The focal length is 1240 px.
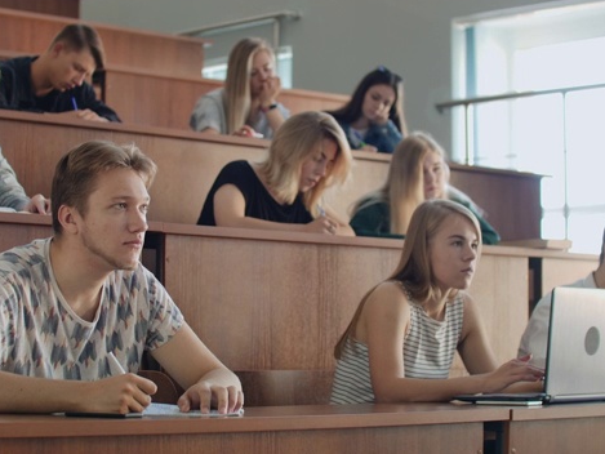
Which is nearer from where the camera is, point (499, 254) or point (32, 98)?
point (499, 254)

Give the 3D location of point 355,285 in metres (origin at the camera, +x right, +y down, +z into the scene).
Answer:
(0.14, 0.15, 3.21)

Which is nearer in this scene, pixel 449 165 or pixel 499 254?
pixel 499 254

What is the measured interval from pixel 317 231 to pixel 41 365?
4.50 feet

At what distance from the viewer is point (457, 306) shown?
2949 mm

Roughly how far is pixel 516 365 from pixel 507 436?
299mm

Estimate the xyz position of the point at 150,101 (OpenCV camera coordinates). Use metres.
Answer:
(-0.68, -0.56, 5.50)

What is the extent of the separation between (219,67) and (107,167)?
23.6 feet

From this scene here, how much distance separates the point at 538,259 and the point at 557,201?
3.53 m

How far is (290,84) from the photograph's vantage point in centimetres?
874

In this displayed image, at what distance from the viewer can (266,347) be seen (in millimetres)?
2964

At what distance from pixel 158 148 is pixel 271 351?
3.60ft

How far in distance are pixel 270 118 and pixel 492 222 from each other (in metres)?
0.95

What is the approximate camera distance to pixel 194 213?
155 inches

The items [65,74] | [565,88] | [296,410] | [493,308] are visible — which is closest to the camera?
[296,410]

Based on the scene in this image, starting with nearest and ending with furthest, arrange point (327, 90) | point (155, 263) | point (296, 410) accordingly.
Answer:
point (296, 410), point (155, 263), point (327, 90)

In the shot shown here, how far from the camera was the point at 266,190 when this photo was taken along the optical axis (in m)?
3.64

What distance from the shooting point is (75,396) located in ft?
5.90

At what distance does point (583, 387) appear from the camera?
2471 millimetres

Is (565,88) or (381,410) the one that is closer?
(381,410)

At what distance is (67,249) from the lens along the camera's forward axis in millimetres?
2164

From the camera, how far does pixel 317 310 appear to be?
10.2 ft

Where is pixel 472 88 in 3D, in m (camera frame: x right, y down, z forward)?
(1.05, -0.86, 7.68)
